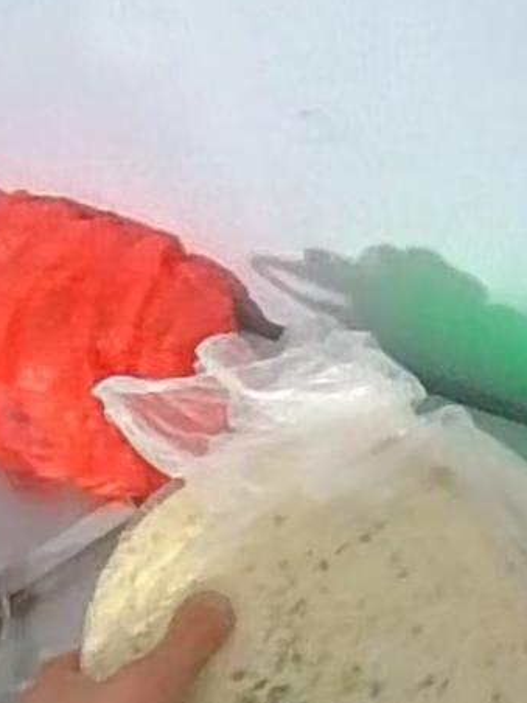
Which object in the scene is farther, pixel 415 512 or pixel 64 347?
pixel 64 347

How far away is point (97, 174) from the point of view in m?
1.664

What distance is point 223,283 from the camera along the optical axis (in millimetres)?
840

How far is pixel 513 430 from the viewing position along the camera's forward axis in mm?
848

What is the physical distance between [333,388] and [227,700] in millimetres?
155

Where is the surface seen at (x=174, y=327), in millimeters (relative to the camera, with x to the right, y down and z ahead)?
(-59, -16, 809)

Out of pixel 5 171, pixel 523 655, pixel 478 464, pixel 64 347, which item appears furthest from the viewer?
pixel 5 171

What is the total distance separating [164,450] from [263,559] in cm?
7.7

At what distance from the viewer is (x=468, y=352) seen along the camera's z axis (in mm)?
769

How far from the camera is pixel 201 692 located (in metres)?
0.516

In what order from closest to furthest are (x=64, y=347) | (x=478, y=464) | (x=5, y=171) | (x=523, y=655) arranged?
(x=523, y=655)
(x=478, y=464)
(x=64, y=347)
(x=5, y=171)

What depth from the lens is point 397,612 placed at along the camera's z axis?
523 mm

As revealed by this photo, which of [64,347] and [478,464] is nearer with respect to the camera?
[478,464]

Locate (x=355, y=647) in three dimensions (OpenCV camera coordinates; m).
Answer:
(0.040, 0.129, 0.515)

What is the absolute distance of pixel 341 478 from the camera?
55.9cm

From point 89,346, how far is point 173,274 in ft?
0.242

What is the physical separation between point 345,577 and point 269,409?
0.294 ft

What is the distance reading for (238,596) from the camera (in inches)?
21.16

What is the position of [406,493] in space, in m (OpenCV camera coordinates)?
(0.067, 0.067, 0.556)

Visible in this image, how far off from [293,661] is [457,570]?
0.086 metres

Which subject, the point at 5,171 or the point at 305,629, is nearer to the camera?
the point at 305,629

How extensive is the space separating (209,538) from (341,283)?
0.273 m

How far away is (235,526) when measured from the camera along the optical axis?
1.847 ft
